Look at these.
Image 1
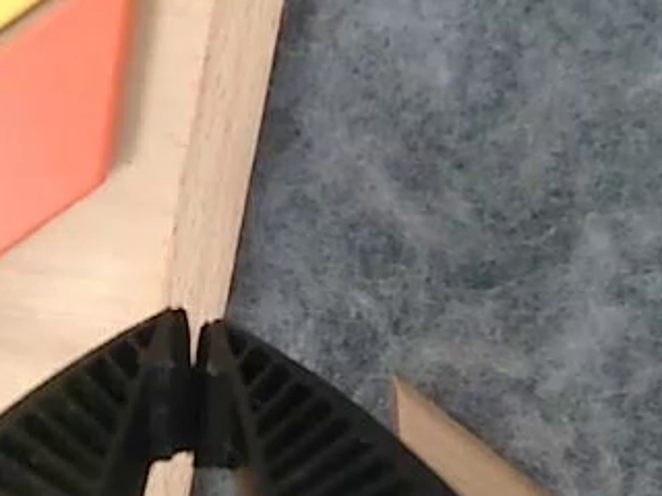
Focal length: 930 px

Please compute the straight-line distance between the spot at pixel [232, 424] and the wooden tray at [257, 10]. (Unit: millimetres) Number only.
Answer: 69
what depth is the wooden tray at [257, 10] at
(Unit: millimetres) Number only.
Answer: 150
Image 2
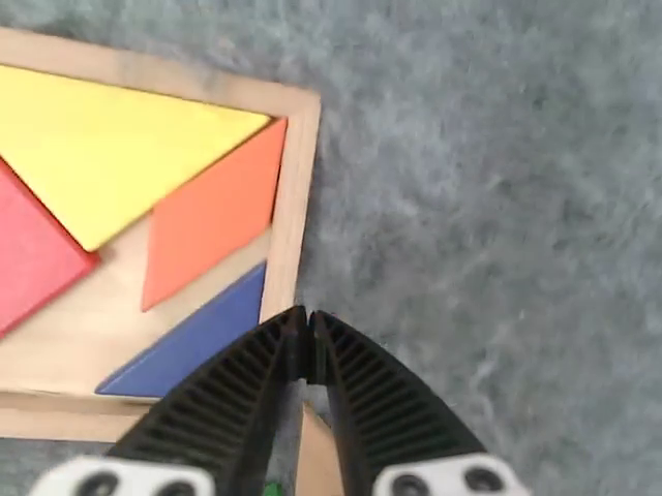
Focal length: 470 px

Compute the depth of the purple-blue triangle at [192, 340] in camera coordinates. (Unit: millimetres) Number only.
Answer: 158
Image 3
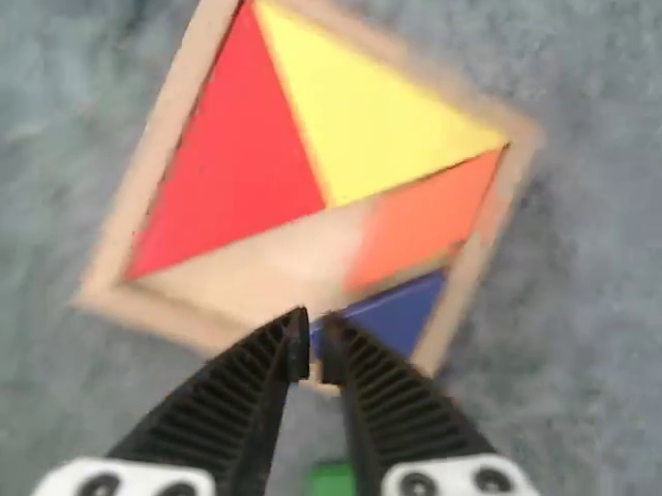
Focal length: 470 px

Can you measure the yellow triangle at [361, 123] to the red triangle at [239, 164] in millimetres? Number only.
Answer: 43
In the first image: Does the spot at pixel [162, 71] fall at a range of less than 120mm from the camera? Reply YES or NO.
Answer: NO
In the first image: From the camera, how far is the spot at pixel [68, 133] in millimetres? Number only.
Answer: 148
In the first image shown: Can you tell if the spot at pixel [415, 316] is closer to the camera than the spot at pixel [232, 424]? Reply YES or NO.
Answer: NO
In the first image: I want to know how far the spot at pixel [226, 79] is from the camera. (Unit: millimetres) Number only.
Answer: 152
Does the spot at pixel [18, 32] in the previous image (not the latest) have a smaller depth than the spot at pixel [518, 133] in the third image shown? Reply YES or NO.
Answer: YES
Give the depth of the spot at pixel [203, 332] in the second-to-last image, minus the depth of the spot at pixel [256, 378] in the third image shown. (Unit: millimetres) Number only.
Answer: 55
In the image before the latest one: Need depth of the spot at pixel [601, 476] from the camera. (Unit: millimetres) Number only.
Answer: 203
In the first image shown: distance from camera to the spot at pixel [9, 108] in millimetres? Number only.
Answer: 146
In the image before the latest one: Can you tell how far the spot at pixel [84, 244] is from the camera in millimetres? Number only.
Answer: 146
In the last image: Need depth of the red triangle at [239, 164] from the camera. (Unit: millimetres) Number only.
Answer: 150
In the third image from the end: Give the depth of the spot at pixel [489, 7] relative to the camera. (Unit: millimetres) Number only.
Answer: 156
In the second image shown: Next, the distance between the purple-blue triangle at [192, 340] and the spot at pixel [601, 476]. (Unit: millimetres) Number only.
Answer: 183
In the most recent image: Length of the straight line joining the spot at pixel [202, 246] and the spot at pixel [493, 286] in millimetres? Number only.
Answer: 110
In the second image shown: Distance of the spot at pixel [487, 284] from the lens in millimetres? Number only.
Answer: 179
